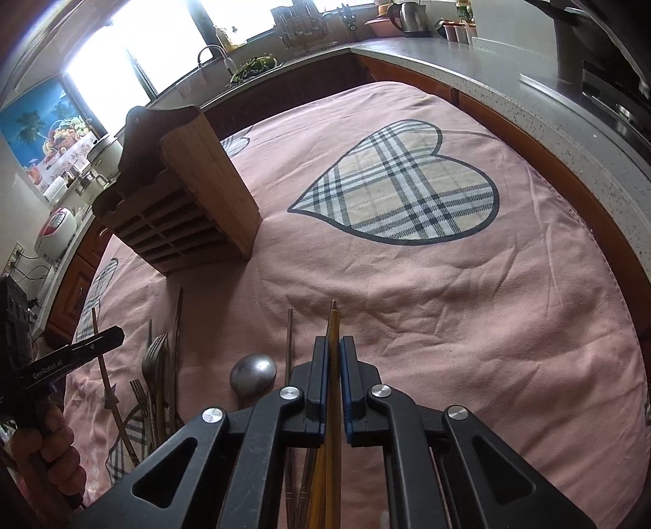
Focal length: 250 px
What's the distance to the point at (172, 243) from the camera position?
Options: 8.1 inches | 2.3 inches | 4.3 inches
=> 8.1 inches
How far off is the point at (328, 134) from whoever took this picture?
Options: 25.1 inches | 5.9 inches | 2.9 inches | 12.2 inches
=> 12.2 inches
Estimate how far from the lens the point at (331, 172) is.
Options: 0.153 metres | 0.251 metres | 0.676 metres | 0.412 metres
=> 0.251 metres
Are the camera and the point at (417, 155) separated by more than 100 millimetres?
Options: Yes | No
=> Yes
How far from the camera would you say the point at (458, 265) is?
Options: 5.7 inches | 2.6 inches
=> 5.7 inches
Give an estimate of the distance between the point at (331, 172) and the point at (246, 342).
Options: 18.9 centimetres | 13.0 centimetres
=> 18.9 centimetres
